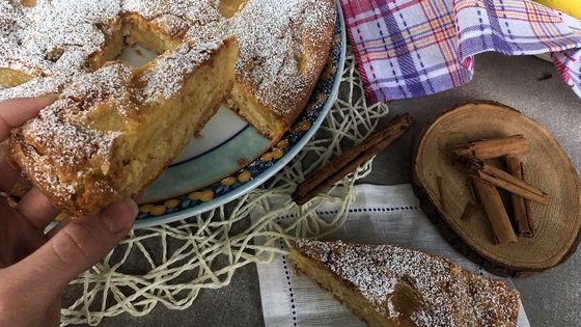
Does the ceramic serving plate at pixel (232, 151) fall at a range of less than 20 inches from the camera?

yes

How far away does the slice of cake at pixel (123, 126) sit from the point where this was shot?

11.5 inches

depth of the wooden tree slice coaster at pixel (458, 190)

15.1 inches

